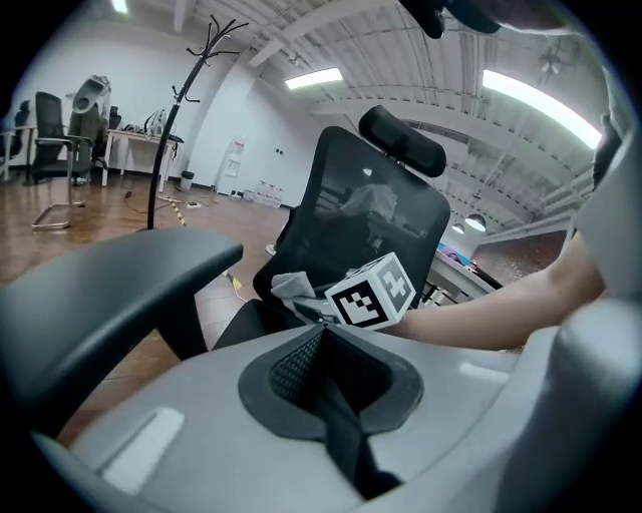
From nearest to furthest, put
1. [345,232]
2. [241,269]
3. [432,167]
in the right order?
[345,232] → [432,167] → [241,269]

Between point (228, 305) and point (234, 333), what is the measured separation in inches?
27.31

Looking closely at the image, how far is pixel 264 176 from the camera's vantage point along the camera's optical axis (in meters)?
3.273

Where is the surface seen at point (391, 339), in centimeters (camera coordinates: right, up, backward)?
(4.2, -5.3, -8.0)

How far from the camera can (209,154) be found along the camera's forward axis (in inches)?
85.32

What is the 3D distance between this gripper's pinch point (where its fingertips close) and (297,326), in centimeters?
28.3

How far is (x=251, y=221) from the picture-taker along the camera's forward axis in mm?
2138

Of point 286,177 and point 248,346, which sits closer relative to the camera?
point 248,346

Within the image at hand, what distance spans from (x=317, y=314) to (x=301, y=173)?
4409 mm

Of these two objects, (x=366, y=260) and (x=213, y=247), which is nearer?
(x=213, y=247)

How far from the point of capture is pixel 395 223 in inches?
16.41

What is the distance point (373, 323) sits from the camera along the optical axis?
0.147 meters

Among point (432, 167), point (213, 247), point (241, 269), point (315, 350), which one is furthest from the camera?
point (241, 269)

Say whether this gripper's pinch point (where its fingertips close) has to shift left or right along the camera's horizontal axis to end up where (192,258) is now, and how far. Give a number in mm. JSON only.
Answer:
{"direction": "left", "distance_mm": 117}

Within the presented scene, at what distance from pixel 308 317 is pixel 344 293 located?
12.0 cm

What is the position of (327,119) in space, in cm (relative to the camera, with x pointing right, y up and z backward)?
(15.8, 377.2, -346.6)

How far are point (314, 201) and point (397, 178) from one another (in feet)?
0.967

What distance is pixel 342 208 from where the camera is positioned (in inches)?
15.13

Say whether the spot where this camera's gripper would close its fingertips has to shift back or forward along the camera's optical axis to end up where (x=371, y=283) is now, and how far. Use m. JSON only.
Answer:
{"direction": "forward", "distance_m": 0.034}

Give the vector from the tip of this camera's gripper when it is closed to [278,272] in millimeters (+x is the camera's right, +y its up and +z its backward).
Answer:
(-113, 6, -245)

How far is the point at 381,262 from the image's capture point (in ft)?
0.532

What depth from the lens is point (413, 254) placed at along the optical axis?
1.387 ft

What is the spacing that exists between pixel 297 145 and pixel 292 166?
569 mm

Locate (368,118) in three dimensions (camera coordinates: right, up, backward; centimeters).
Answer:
(16.1, 46.2, -40.7)

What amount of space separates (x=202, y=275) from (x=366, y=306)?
0.513 ft

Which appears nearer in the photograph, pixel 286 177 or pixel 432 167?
pixel 432 167

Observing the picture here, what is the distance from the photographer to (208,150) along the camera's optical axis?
2109mm
